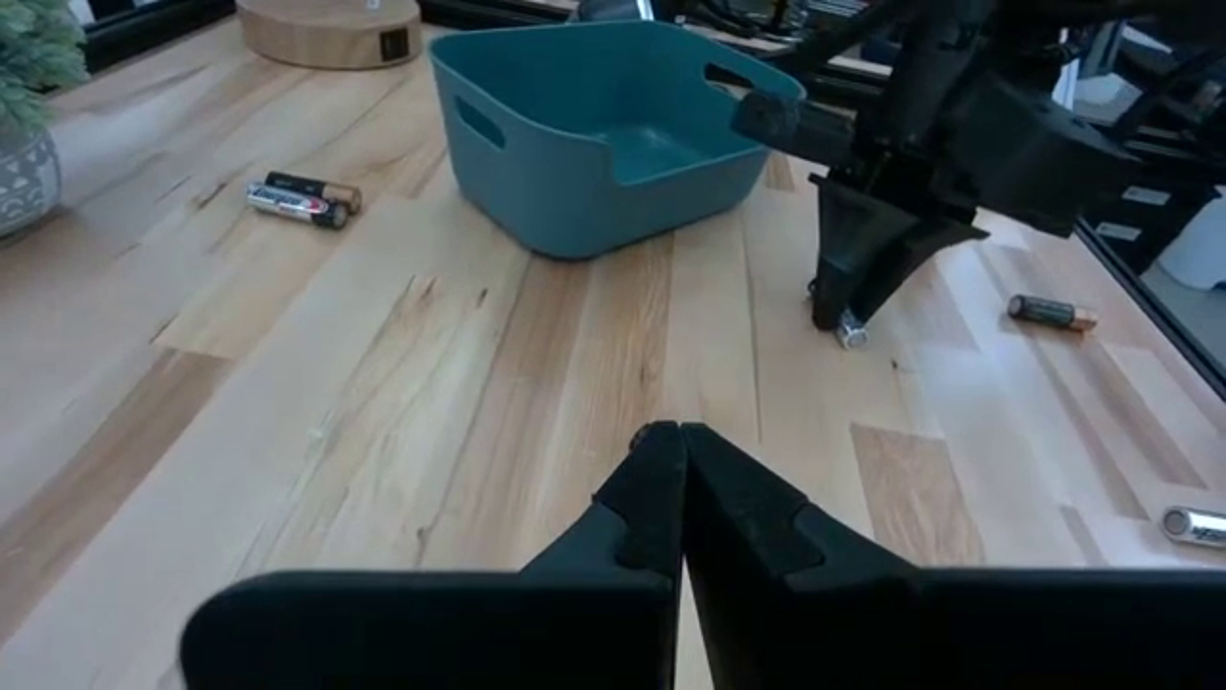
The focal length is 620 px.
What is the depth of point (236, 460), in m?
0.22
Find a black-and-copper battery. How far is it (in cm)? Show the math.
Pixel: (1048, 313)
Edges: (1008, 303), (1096, 323)
Apparent size = sqrt((1096 - 1008)**2 + (323 - 303)**2) = 90 px
Physical size ~ 5.2 cm
Distance from the camera = focal length * physical size / apparent size = 620 * 5.2 / 90 = 35.8 cm
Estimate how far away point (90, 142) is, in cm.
35.0
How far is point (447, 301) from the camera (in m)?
0.30
